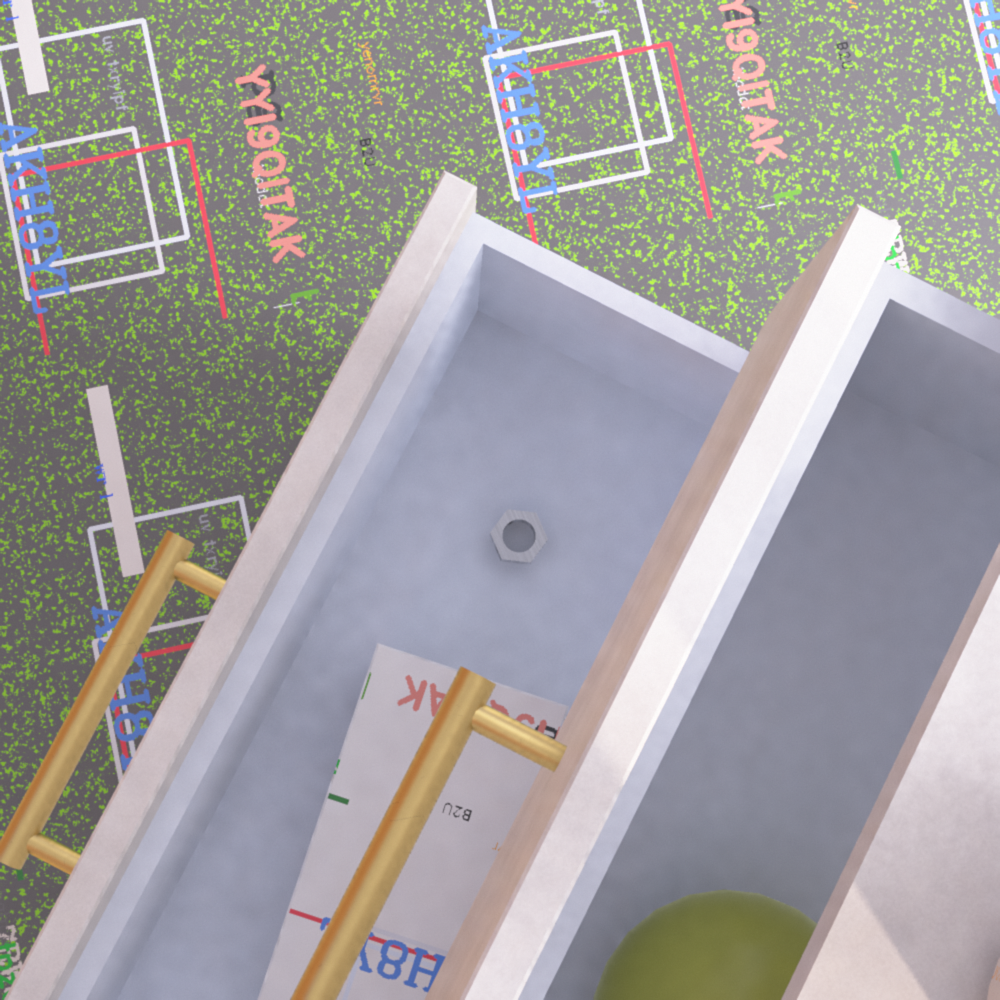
Need depth of point x=461, y=825 from the camera.
Answer:
65.3 centimeters
If I'm looking through this camera, how far away is point x=994, y=691?
Answer:
43.6 centimeters
How far back from the lens is the nut at x=522, y=518?
Answer:
72.3 centimeters
Does point x=174, y=990 fall at a range of less than 100 centimeters from the camera? Yes or no?
Answer:
Yes
point x=976, y=798 further than 30 centimeters from cam
Yes or no?
Answer:
Yes
What's the distance to point x=580, y=30 from the camera position?
Answer:
93.0 centimeters
How far does point x=372, y=379 lie from the point of view of this shot?
Answer:
60.8 centimeters
